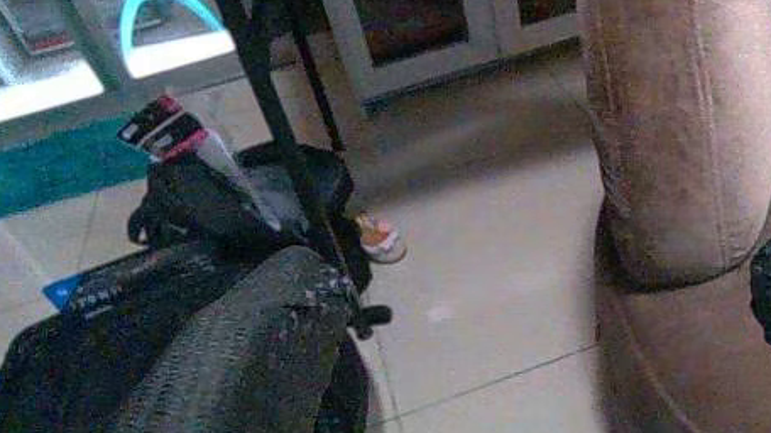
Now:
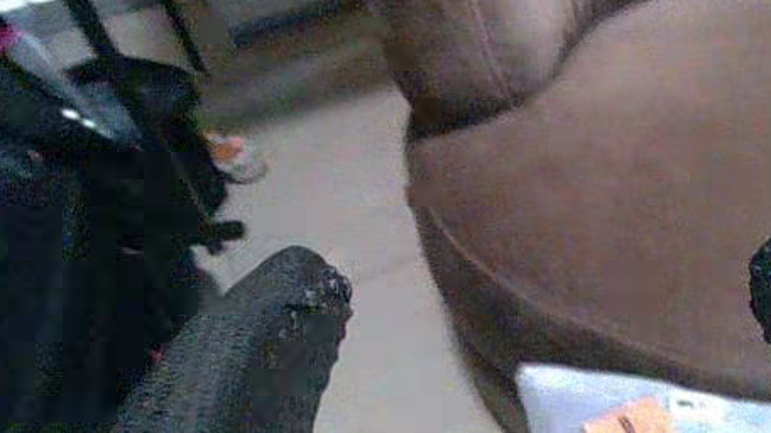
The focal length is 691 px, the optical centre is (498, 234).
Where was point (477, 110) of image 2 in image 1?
[698, 276]
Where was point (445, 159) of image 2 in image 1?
[666, 324]
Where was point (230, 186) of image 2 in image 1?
[373, 267]
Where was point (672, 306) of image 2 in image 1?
out of view
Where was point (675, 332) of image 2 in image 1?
out of view
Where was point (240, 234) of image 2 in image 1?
[388, 318]
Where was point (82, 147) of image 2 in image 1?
[254, 239]
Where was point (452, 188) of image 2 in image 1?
[677, 360]
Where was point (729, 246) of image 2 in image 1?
out of view
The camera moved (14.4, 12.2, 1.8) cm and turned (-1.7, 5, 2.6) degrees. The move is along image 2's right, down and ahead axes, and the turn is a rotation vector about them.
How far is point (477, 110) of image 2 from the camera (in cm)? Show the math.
Match in image 1: (698, 276)
Lens distortion: small
Corrected for the turn = (698, 276) rotated by (1.7, -5, -2.6) degrees = (635, 247)
Parallax in x = 635 - 477 = 158 px
Pixels from centre = 635 - 498 = 137 px
Depth = (focal length * move right - pixels from centre * move ahead) / parallax = (691 * 14.4 - 137 * 1.8) / 158 = (9950.4 - 246.6) / 158 = 9703.8 / 158 = 61.4 cm
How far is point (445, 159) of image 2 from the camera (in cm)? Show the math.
Match in image 1: (666, 324)
Lens distortion: small
Corrected for the turn = (666, 324) rotated by (1.7, -5, -2.6) degrees = (606, 296)
Parallax in x = 606 - 445 = 161 px
Pixels from centre = 606 - 498 = 108 px
Depth = (focal length * move right - pixels from centre * move ahead) / parallax = (691 * 14.4 - 108 * 1.8) / 161 = (9950.4 - 194.4) / 161 = 9756 / 161 = 60.6 cm
